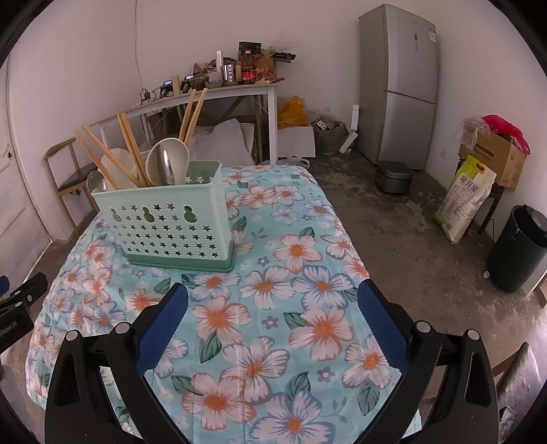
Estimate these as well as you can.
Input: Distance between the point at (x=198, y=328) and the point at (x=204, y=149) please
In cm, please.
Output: 144 centimeters
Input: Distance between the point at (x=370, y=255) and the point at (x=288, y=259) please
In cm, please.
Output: 82 centimeters
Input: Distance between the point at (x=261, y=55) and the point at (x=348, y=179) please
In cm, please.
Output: 136 centimeters
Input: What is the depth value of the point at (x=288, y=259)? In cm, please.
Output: 29 centimeters
